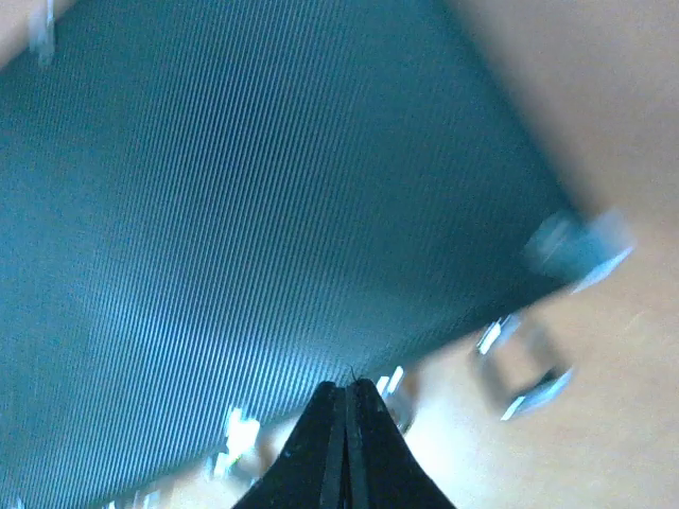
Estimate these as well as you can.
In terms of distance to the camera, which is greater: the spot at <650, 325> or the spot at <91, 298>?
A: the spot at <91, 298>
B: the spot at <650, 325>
A
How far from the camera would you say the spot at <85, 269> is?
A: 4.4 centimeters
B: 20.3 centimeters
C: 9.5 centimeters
B
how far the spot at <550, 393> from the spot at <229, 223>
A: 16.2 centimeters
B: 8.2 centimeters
A
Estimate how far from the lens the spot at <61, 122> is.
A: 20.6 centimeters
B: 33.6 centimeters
A
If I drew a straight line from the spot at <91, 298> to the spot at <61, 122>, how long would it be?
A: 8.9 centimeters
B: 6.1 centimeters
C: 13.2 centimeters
A
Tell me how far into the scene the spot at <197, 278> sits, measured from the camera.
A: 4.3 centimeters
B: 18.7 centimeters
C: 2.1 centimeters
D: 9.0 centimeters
B
